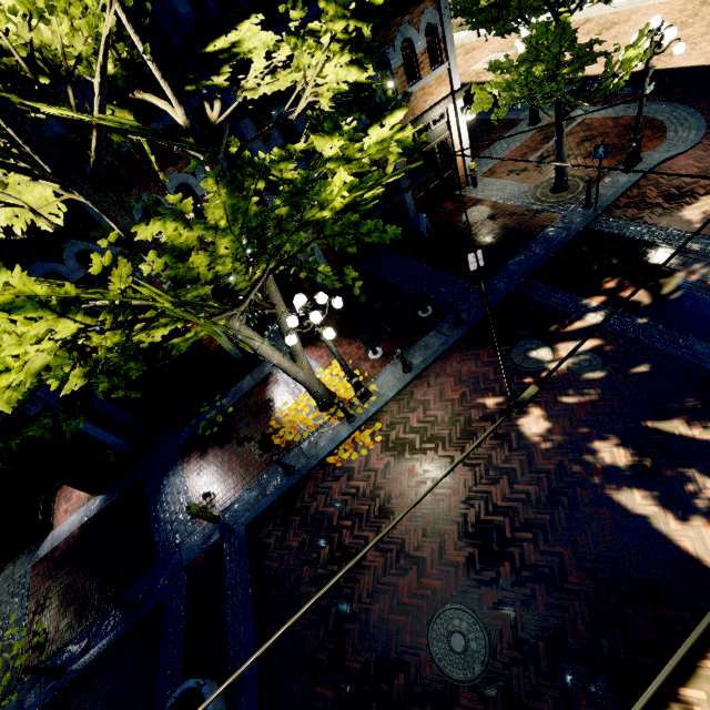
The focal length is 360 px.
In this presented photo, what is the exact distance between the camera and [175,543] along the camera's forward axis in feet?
29.2

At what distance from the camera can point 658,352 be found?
750 cm

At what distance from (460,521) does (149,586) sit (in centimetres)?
745

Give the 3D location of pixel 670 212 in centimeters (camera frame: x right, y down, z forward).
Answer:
(863, -390, 970)

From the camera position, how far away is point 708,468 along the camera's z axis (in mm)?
5984

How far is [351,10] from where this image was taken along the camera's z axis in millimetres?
5676

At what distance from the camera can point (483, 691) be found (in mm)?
5344

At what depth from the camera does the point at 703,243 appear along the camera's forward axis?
8711mm

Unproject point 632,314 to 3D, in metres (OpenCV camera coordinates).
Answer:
(6.45, -0.94, 8.24)

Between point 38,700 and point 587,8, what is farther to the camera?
point 587,8

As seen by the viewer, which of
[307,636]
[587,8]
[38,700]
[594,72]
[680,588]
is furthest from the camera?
[587,8]

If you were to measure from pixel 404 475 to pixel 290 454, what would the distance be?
10.2ft

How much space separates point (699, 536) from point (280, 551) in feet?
24.8

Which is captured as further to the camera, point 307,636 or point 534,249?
point 534,249

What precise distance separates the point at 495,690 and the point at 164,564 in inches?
296

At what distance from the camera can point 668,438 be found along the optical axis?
6.46m

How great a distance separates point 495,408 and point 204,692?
7644 mm

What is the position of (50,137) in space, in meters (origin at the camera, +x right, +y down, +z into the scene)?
(-4.50, -3.22, 5.25)

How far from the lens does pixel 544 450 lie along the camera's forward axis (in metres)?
7.13

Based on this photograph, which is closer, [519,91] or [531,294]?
[531,294]

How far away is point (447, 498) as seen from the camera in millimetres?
7258

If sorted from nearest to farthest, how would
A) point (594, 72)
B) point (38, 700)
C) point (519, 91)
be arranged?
point (38, 700), point (519, 91), point (594, 72)

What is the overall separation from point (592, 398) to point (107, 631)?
1194 centimetres
